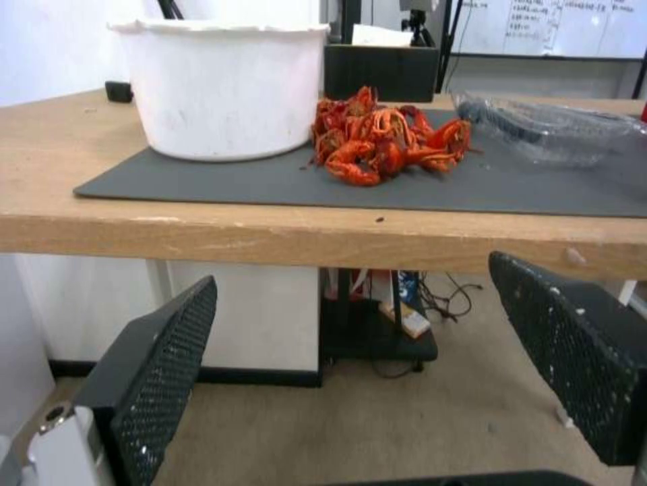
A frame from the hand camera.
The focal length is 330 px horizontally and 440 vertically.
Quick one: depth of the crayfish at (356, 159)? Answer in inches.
approximately 10.7 inches
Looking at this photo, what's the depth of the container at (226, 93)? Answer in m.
approximately 0.285 metres
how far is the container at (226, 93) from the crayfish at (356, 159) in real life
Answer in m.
approximately 0.122 metres
